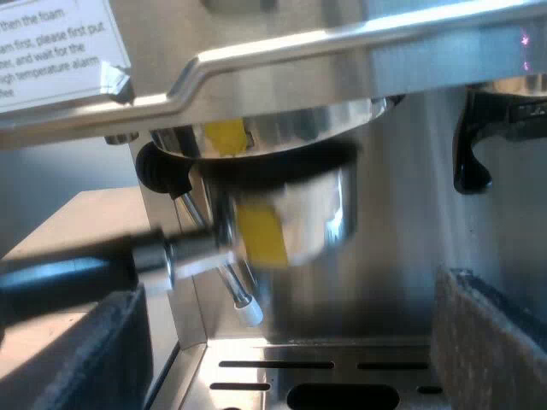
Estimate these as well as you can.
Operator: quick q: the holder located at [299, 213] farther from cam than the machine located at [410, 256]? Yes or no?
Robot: no
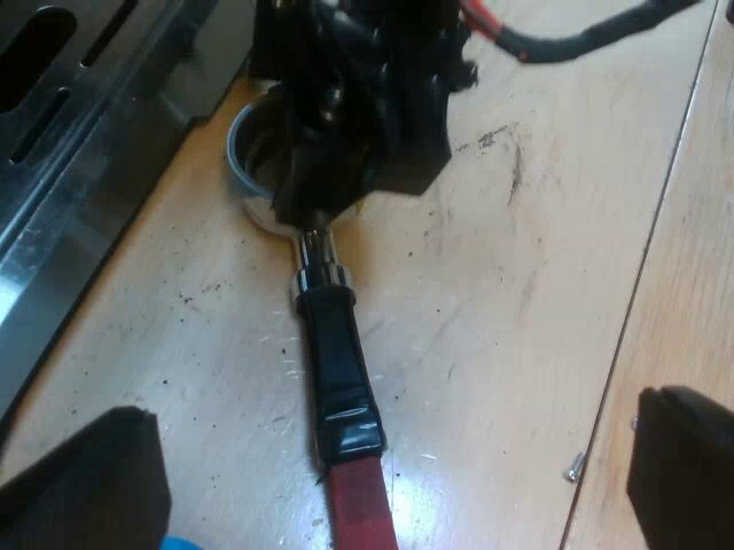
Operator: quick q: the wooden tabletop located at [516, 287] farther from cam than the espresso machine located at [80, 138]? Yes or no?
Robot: yes
